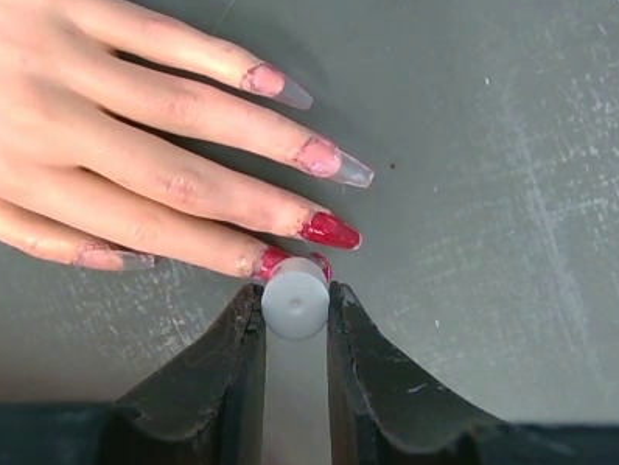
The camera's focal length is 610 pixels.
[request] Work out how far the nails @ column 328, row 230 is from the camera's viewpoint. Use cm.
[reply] 19.3 cm.
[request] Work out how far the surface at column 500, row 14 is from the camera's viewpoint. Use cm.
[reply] 18.6 cm.
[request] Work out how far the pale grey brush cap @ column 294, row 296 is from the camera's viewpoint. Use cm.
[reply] 12.3 cm.
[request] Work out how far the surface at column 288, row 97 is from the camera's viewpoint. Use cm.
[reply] 17.8 cm.
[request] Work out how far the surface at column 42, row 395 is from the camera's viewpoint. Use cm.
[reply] 22.4 cm.
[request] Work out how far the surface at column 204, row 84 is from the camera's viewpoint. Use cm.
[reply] 17.5 cm.
